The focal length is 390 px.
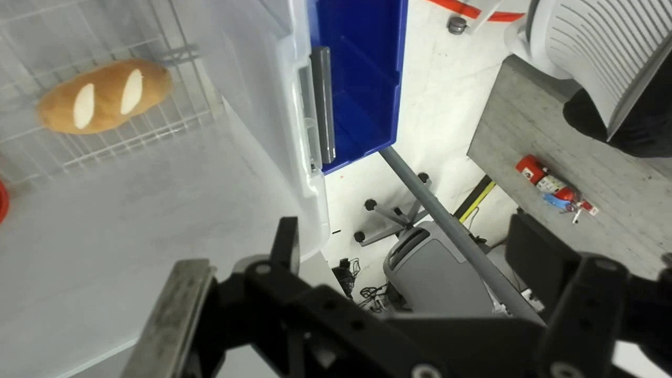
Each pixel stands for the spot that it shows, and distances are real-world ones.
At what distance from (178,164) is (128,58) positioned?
136 millimetres

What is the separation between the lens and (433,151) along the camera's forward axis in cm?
236.2

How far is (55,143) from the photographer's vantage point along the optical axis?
45.5 cm

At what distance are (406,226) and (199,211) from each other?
2.18m

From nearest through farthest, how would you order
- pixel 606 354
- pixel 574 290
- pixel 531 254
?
pixel 606 354 → pixel 574 290 → pixel 531 254

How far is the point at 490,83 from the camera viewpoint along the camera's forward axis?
2.10 m

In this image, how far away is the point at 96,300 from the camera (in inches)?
15.54

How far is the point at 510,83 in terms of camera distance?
2.00m

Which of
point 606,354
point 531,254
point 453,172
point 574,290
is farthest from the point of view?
point 453,172

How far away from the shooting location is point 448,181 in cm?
276.5

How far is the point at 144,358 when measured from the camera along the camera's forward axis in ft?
0.27

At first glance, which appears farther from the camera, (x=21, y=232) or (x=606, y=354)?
(x=21, y=232)

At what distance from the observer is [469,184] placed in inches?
116.21

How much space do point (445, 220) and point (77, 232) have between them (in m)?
0.49

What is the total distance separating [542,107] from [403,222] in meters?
1.03

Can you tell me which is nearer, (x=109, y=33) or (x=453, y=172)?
(x=109, y=33)

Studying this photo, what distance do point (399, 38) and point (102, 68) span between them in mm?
322

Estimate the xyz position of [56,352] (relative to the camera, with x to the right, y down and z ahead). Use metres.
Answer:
(-0.267, 0.154, 0.367)

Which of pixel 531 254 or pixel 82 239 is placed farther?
pixel 82 239

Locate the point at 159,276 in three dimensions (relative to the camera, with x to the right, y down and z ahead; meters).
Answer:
(-0.189, 0.091, 0.408)

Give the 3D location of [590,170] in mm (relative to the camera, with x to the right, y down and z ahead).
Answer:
(1158, -91, 1762)

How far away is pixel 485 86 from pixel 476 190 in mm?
1139

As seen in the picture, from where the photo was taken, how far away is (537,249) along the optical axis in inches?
5.43
